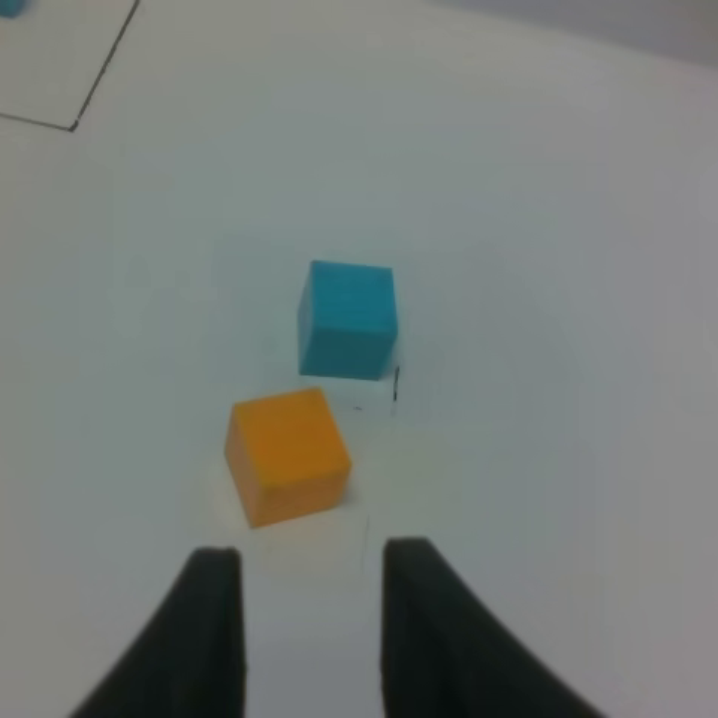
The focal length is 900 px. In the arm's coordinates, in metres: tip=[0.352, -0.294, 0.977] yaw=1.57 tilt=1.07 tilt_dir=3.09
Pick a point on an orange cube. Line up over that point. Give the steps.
Orange cube: at (286, 456)
Spot straight below the gripper: below the picture
Offset right in the picture ~ 0.022 m
Offset up in the picture ~ 0.150 m
Picture right, in the arm's axes = (cos(yaw), sin(yaw)) = (cos(1.57), sin(1.57)) = (0.001, 1.000)
Picture up, in the arm's axes = (-sin(yaw), cos(yaw)) = (-1.000, 0.001)
Move = offset right * picture right + offset up * picture up = 0.022 * (0.001, 1.000) + 0.150 * (-1.000, 0.001) = (-0.150, 0.022) m
Target = tip + move = (0.352, -0.294) + (-0.150, 0.022) = (0.202, -0.272) m
Distance to move = sqrt((-0.150)**2 + 0.022**2) = 0.152 m
Already lined up (within 0.02 m)? 0.152 >= 0.02, so no
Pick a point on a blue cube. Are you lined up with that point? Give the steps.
Blue cube: at (346, 317)
Spot straight below the gripper: below the picture
Offset right in the picture ~ 0.051 m
Offset up in the picture ~ 0.226 m
Picture right, in the arm's axes = (cos(yaw), sin(yaw)) = (cos(1.57), sin(1.57)) = (0.001, 1.000)
Picture up, in the arm's axes = (-sin(yaw), cos(yaw)) = (-1.000, 0.001)
Move = offset right * picture right + offset up * picture up = 0.051 * (0.001, 1.000) + 0.226 * (-1.000, 0.001) = (-0.226, 0.051) m
Target = tip + move = (0.352, -0.294) + (-0.226, 0.051) = (0.126, -0.243) m
Distance to move = sqrt((-0.226)**2 + 0.051**2) = 0.232 m
Lined up (within 0.02 m)? 0.232 >= 0.02, so no
